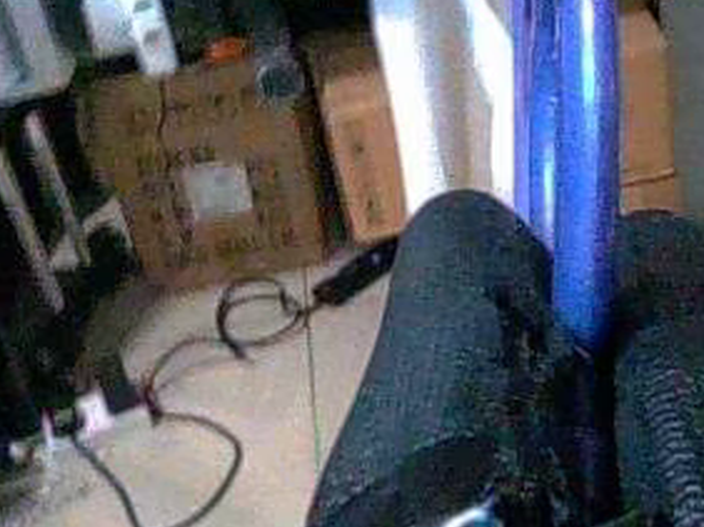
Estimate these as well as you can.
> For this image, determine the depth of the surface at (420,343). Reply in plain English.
The z-distance from the camera to the surface at (420,343) is 6.9 centimeters.
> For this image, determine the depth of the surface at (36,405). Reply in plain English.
The z-distance from the camera to the surface at (36,405) is 141.0 centimeters.
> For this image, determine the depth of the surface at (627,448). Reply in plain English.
The z-distance from the camera to the surface at (627,448) is 6.4 centimeters.
